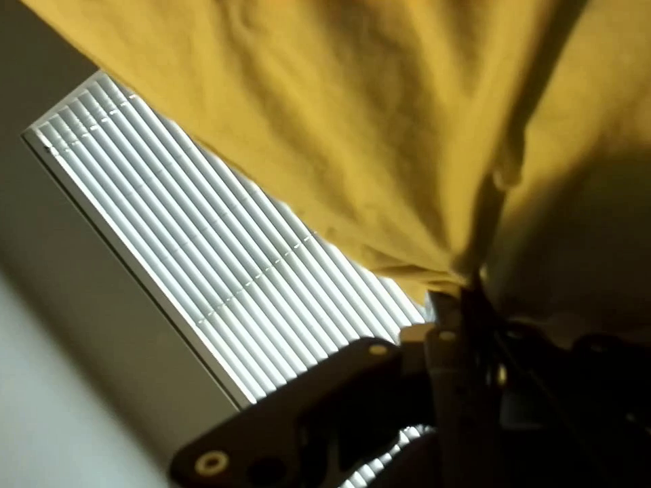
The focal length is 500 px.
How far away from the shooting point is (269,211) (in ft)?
5.270

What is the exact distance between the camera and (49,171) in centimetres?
172.3

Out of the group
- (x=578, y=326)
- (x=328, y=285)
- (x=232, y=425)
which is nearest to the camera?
(x=232, y=425)

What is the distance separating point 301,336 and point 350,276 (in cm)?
26.0

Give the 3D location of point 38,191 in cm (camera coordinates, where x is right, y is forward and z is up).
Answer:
(-94.6, 173.4, 17.4)

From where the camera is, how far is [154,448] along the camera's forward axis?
1751 mm

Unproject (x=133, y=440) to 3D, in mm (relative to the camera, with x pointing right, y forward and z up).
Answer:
(-643, 1737, -667)

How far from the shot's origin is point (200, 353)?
1.695 m

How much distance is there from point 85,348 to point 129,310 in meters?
0.203

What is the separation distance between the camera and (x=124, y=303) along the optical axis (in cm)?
172.7

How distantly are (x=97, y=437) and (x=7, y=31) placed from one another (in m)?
1.337

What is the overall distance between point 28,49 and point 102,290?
81.5 centimetres

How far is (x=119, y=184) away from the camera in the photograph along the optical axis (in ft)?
5.530

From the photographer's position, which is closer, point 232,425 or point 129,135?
point 232,425

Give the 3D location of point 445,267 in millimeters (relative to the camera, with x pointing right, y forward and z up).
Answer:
(35, 143, -7)

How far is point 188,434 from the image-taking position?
1734 millimetres

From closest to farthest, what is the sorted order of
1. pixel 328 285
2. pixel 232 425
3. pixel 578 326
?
pixel 232 425
pixel 578 326
pixel 328 285

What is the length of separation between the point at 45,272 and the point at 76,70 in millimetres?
677

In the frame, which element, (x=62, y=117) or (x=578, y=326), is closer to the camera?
(x=578, y=326)

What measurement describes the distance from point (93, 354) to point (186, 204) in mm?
612

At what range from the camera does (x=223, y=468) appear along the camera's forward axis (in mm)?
84

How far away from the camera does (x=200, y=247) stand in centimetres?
166.0

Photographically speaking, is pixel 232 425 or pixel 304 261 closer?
pixel 232 425
